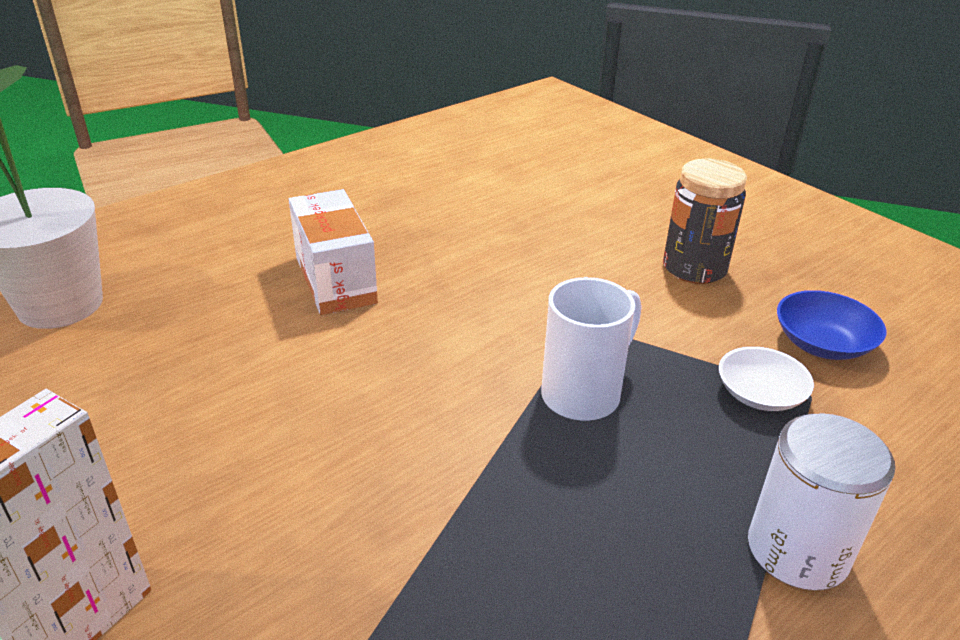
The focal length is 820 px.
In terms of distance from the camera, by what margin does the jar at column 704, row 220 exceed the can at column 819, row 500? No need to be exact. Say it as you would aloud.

thirty-two centimetres

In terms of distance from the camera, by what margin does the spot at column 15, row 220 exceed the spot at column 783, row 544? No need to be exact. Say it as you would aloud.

twenty-one centimetres

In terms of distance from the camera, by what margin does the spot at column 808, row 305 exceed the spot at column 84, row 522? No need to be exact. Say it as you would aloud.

thirty-four centimetres

